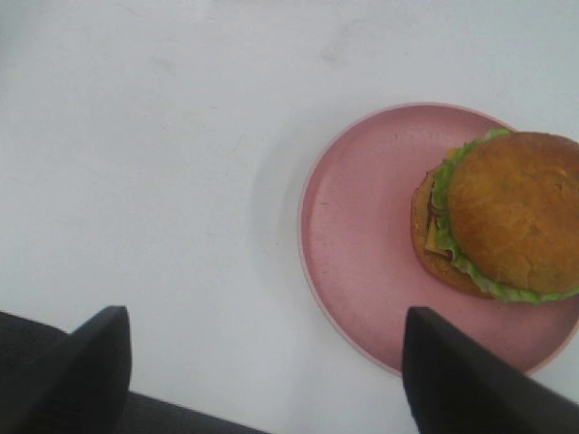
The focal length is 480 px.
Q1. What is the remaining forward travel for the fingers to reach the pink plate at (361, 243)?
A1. 21.9cm.

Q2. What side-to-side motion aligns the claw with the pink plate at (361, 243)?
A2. 7.2cm right.

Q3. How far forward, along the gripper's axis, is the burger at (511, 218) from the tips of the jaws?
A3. 14.7cm.

